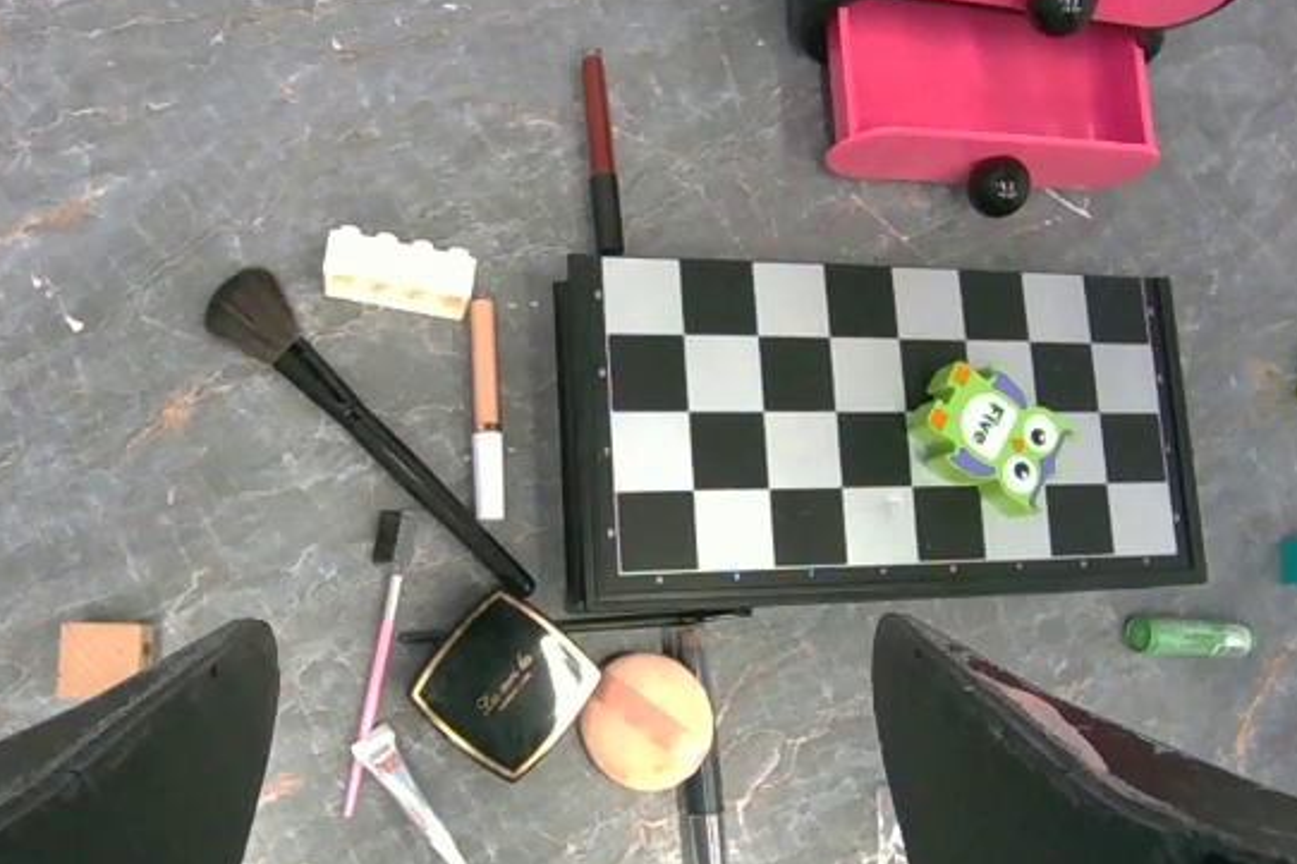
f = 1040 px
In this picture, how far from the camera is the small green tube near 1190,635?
526 mm
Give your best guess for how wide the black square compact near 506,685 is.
65 mm
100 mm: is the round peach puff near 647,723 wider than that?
no
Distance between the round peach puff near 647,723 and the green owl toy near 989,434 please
204 mm
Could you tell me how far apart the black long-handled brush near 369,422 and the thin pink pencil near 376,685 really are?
115 mm
